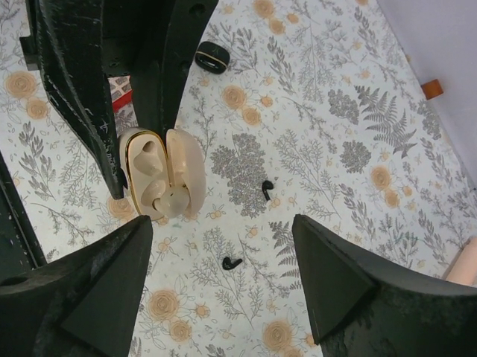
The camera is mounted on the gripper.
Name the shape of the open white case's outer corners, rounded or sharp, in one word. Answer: Rounded
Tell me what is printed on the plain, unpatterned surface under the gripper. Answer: It isn't plain; it has flowers and leaves.
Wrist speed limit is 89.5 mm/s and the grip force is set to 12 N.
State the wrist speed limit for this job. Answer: 89.5 mm/s
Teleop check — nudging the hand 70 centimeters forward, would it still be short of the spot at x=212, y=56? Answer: nope
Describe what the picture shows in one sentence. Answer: Black gripper fingers hold an open white case above a surface with a floral and leaf pattern, with two small black pieces lying nearby.
